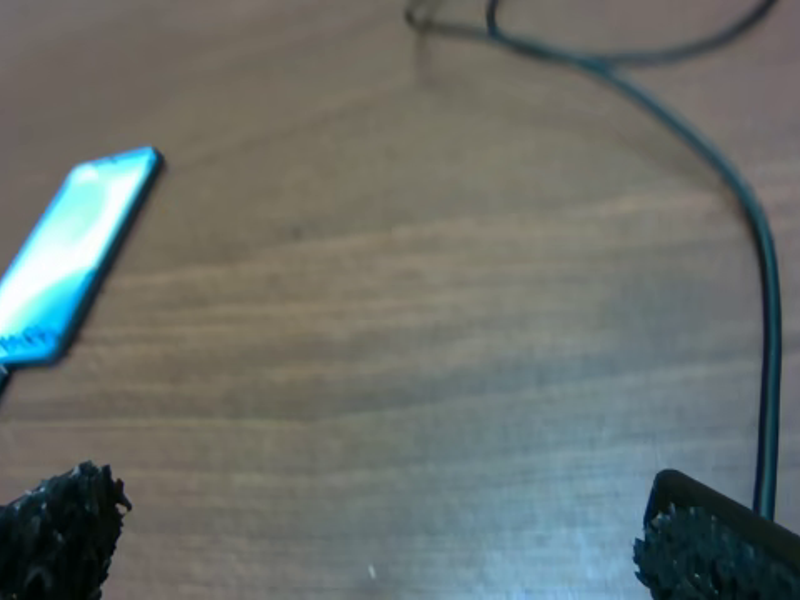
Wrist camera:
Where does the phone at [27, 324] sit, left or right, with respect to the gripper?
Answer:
left
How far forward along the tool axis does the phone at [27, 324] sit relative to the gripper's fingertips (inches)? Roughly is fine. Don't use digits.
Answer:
seven inches
